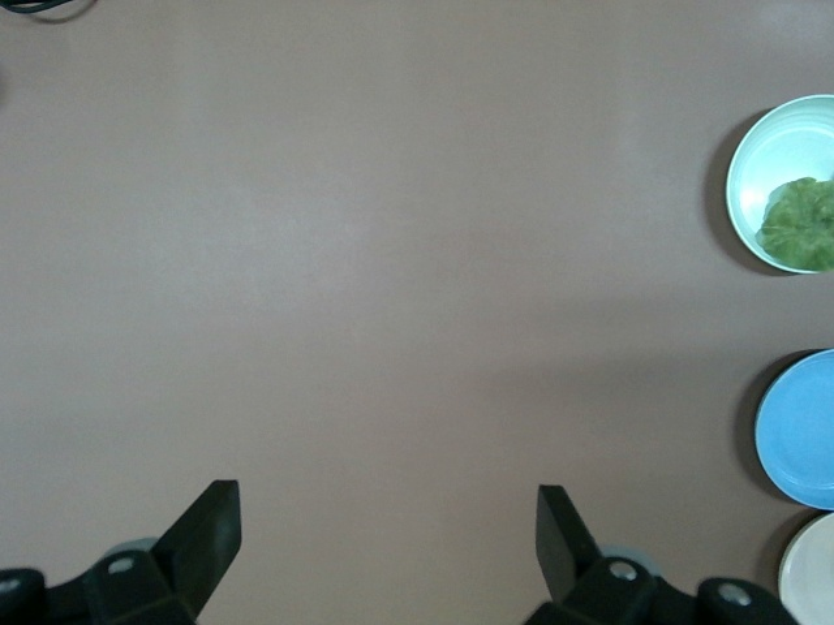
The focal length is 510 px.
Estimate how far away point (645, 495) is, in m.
0.631
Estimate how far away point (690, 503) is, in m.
0.631
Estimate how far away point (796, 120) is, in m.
0.580
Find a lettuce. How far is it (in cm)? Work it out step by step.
Position in the image: (800, 223)
Edges: (794, 181), (794, 267)
Size in the image = 267 - 181 = 86 px
Actual size ≈ 10.1 cm
Depth = focal length * actual size / size in the image = 510 * 10.1 / 86 = 59.9 cm
